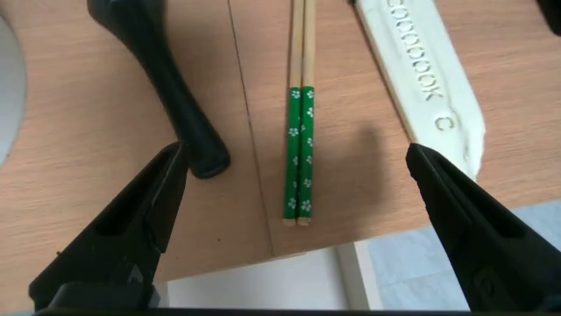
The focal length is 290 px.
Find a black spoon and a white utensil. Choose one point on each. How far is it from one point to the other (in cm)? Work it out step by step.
Black spoon: at (171, 79), depth ≈ 16.3 cm
White utensil: at (421, 79), depth ≈ 16.5 cm
Offset across the image ≈ 14.3 cm
Depth offset = 16.5 − 16.3 = 0.2 cm
Total distance = √(offset across the image² + depth offset²) = √(14.3² + 0.2²) = 14.3 cm
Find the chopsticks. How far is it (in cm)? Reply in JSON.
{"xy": [301, 131], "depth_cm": 15.9}
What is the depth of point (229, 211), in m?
0.151
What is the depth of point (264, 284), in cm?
49.1
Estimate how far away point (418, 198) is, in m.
0.152
